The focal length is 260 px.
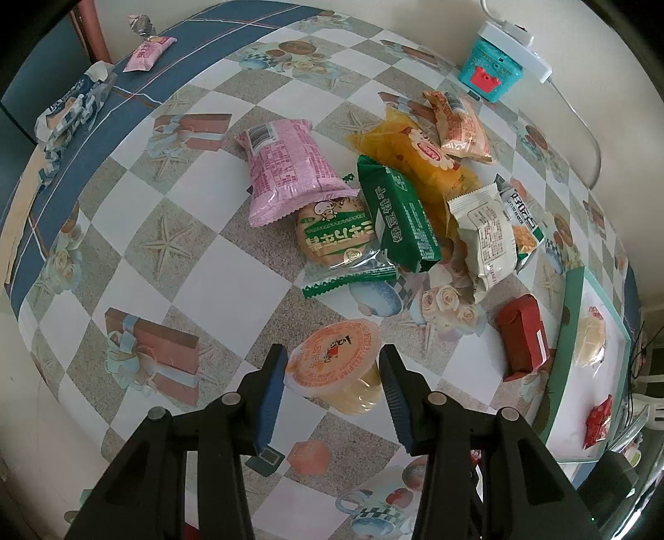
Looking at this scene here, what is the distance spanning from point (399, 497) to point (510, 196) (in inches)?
11.09

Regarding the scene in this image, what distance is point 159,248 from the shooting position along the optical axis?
0.159m

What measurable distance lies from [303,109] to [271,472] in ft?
0.995

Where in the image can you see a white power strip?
(515, 45)

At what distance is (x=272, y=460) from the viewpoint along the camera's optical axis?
0.143 meters

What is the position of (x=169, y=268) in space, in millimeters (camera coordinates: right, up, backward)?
(-116, 12, -158)

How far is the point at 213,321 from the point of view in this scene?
0.515 ft

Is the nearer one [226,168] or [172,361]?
[172,361]

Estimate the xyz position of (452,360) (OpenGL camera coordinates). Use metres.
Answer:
(0.095, -0.058, -0.176)

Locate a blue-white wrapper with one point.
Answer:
(71, 112)

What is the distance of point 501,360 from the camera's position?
0.598ft

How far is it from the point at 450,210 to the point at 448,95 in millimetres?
152

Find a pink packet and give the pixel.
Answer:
(150, 52)

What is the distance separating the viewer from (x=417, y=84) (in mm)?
230

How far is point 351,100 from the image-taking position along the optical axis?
0.207m

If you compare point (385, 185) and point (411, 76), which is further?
point (411, 76)

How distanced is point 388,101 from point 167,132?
0.746ft

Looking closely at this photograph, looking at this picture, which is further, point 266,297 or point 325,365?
point 266,297

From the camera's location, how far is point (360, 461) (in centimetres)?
15.3

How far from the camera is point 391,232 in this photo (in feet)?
0.505

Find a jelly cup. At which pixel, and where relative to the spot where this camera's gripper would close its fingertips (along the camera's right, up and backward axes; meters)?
[336, 365], offset (0.003, 0.001, 0.026)

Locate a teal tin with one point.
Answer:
[491,71]
